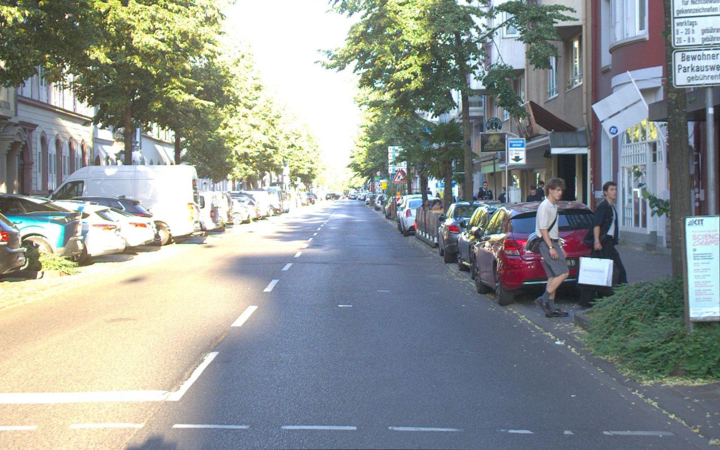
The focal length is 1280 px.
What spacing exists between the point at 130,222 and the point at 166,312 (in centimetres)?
1386

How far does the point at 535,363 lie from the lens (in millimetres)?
12363

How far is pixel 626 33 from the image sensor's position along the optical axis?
32801 mm

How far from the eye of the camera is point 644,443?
8349 mm

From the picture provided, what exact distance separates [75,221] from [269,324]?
13.3 m

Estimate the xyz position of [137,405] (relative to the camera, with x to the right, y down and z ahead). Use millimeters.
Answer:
(-1603, 1340, 9377)

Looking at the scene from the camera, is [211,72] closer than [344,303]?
No

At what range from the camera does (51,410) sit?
9.38m

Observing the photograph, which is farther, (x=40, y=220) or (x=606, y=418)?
(x=40, y=220)

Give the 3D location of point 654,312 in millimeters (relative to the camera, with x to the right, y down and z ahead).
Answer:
(2935, 907, 12682)

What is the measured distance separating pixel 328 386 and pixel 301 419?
1.57 m

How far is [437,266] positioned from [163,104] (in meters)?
15.8

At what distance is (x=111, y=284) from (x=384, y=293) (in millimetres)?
5711

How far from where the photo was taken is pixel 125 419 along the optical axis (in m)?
8.91

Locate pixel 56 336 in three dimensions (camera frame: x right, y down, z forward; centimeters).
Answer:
(-343, 131, 1462)

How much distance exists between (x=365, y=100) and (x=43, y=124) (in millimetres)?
27023

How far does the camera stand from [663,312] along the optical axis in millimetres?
12584

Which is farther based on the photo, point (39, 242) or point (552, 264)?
point (39, 242)

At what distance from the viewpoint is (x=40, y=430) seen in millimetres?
8501

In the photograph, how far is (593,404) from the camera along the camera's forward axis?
392 inches

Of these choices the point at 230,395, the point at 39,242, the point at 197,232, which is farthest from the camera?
the point at 197,232

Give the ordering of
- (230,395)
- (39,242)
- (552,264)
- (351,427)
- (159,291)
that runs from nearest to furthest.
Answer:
(351,427)
(230,395)
(552,264)
(159,291)
(39,242)

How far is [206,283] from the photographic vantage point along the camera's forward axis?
23310mm
